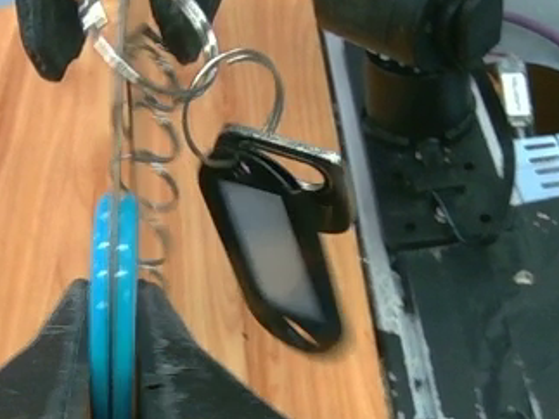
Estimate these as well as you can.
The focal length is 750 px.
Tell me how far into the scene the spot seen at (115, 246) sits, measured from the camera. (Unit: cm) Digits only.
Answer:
12
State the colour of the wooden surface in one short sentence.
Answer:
The wooden surface is light orange-brown.
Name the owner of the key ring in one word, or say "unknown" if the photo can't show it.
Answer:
Unknown
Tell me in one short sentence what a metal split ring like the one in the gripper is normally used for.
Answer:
It is normally used for holding keys or fobs together.
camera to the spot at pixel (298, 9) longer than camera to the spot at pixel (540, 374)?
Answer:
Yes
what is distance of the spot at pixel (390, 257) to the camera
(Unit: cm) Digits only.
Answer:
45
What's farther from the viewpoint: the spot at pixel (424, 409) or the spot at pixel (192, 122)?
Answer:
spot at pixel (192, 122)
